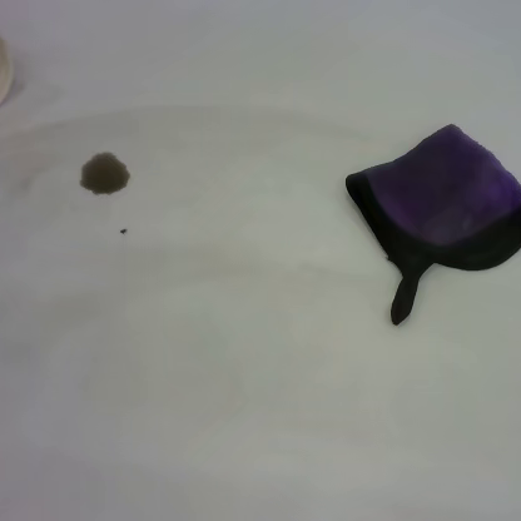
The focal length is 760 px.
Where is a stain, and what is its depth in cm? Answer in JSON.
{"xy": [104, 175], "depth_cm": 59.3}
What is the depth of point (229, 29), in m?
0.684
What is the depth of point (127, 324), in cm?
52.7
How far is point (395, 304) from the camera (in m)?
0.541
